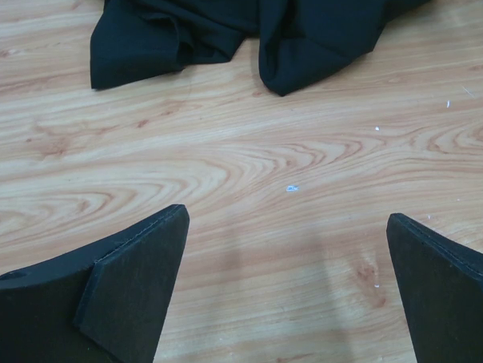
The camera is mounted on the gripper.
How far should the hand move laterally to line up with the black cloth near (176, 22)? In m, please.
left: 0.096
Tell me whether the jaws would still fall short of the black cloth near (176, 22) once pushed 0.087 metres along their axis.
yes
